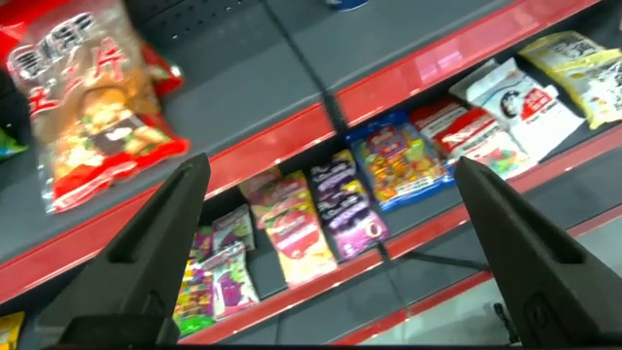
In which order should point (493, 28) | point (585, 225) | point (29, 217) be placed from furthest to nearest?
point (585, 225) > point (29, 217) > point (493, 28)

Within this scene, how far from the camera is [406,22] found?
357mm

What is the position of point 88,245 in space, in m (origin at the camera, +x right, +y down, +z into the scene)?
(-0.251, 0.072, 0.363)

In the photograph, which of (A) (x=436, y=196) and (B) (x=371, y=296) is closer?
(A) (x=436, y=196)

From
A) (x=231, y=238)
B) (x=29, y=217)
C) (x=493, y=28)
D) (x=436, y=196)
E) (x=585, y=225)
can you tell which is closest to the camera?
(x=493, y=28)

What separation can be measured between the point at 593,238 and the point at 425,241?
0.69 m

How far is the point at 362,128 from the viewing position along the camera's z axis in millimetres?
789

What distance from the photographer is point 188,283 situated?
0.74m

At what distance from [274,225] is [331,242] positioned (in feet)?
0.44

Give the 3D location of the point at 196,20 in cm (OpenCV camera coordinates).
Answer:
(-18.6, -26.4, 52.3)

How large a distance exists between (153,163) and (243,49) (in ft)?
0.69

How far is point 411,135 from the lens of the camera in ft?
2.44

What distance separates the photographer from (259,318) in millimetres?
692

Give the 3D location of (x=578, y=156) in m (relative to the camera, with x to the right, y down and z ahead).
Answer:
(0.553, -0.053, 0.656)

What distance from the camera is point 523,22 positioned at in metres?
0.33

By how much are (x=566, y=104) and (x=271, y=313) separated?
0.79 m

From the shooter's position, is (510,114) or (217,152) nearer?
(217,152)

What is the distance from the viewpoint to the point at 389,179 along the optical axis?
2.291 feet

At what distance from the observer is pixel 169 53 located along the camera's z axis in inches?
20.78

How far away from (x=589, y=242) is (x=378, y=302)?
0.66 m

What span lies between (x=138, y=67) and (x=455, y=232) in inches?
38.01

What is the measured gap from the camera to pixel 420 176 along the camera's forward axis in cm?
68.1

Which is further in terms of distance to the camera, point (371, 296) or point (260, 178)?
point (371, 296)
